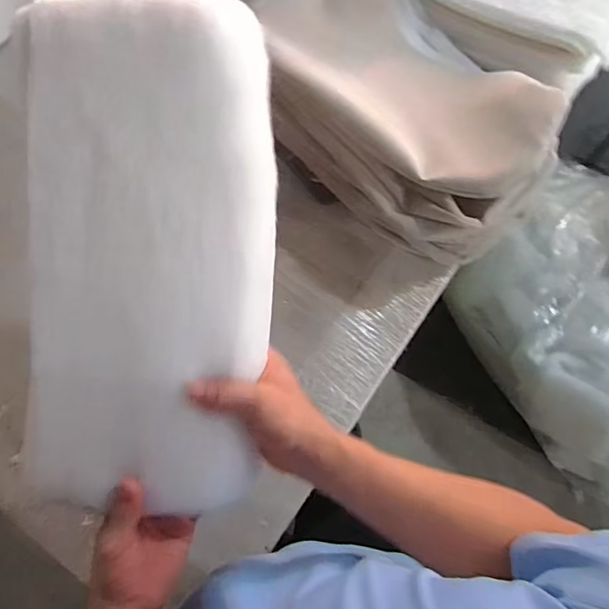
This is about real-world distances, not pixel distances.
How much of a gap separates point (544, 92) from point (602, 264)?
66.7 centimetres

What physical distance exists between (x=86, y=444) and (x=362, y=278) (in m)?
0.47

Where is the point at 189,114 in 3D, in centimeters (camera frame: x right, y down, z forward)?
(-9.3, -15.4, 40.5)

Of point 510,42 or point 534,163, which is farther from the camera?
point 510,42

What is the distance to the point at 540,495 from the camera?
136.6 centimetres

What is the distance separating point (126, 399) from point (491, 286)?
1.04 meters

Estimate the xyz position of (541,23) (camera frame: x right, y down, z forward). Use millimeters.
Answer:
(350, -416, 773)

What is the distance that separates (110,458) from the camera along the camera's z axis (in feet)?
1.41

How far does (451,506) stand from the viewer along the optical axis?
415 mm

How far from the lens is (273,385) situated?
17.28 inches

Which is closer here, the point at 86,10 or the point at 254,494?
the point at 86,10

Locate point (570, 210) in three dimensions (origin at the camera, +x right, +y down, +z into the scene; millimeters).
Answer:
(611, -216, 1196)

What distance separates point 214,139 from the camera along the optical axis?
16.21 inches

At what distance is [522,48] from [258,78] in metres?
0.57

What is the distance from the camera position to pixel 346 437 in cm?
44.1

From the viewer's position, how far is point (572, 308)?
1182mm

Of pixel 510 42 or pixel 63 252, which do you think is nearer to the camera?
pixel 63 252

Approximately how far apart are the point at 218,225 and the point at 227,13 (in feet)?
0.56

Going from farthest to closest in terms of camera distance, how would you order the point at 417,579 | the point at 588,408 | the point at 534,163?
the point at 588,408, the point at 534,163, the point at 417,579

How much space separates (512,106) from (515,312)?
631 mm

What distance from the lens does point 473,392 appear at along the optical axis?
1367 mm

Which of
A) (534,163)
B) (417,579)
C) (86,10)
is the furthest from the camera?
(534,163)

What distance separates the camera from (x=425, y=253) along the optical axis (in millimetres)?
805
